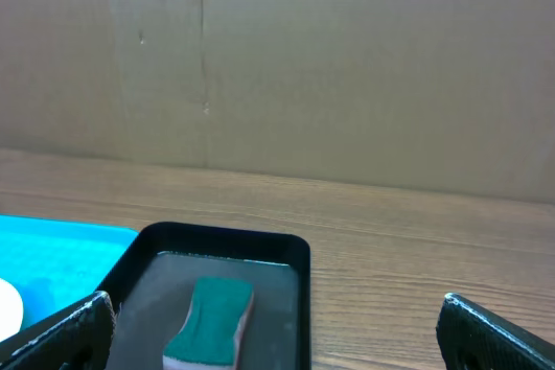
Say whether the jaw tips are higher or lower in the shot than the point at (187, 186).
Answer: Lower
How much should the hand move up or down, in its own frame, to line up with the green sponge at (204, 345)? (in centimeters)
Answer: Down: 14.6 cm
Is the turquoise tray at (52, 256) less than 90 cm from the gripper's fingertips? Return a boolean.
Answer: True
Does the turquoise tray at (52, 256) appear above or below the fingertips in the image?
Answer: Above
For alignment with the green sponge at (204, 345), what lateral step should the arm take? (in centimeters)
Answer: Left: 5.4 cm
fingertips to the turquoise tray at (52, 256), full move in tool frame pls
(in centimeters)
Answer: Left: 25.2 cm; down: 15.9 cm; forward: 24.0 cm
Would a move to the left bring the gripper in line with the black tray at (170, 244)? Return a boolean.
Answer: True
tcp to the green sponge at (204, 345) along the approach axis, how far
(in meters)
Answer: Approx. 0.112 m
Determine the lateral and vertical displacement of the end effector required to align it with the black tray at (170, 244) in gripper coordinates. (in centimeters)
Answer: Left: 12.2 cm; down: 15.3 cm
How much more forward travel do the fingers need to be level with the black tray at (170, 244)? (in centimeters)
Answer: Approx. 25.9 cm
